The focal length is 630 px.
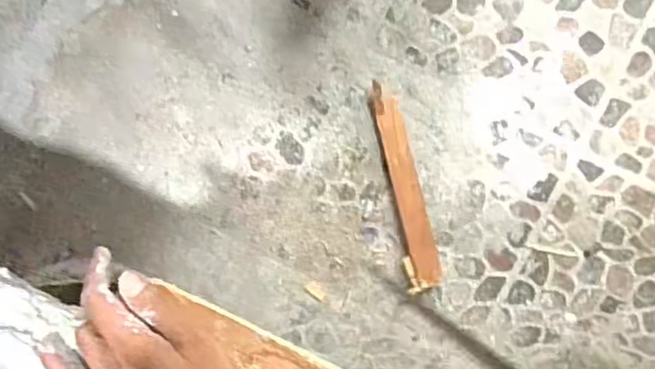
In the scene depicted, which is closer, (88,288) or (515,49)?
(88,288)

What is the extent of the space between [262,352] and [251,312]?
0.491 metres

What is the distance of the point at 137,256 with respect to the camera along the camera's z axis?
3.068 feet

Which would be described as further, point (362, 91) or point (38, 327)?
point (362, 91)

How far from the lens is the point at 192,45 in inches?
36.06

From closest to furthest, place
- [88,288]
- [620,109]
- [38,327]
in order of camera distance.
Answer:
[88,288] < [38,327] < [620,109]

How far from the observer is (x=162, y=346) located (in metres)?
0.409

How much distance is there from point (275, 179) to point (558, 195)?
0.402m

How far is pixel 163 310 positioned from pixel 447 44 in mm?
616

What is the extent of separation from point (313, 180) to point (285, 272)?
139 millimetres

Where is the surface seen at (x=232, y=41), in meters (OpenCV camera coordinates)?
(-0.136, -0.205, 0.908)

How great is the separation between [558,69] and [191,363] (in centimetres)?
68.5

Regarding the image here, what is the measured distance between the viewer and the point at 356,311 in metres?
0.914

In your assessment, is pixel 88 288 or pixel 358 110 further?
pixel 358 110

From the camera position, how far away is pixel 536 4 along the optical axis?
2.878 ft

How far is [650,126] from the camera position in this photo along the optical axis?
2.880 feet

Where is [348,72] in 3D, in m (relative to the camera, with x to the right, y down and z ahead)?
(0.030, -0.159, 0.899)

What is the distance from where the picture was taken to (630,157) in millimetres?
880

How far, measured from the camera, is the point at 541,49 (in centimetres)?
88.1

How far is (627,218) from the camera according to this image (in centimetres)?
88.2

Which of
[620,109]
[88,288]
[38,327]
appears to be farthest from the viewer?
[620,109]

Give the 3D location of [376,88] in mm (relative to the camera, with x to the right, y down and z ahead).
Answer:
(68, -134, 880)

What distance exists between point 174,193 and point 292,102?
0.219 m
